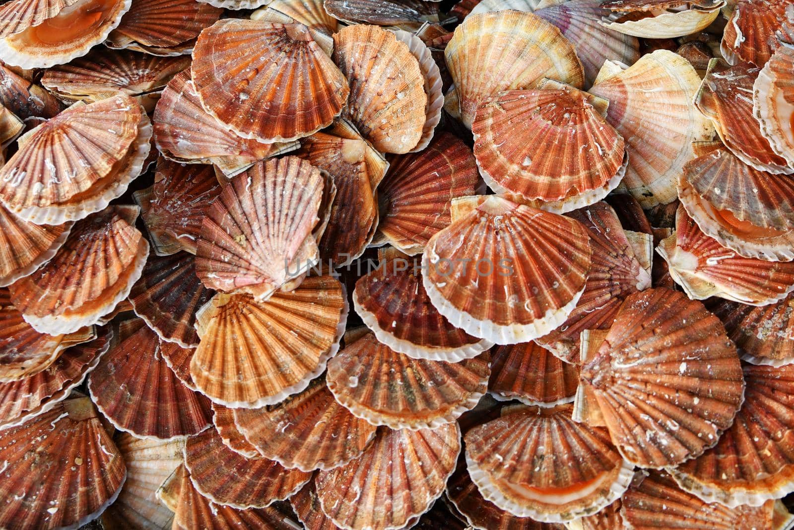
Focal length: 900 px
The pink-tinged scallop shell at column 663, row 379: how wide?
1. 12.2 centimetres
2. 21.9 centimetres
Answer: 1. 12.2 centimetres
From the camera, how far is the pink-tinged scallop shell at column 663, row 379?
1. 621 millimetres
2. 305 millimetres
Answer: 1. 621 millimetres
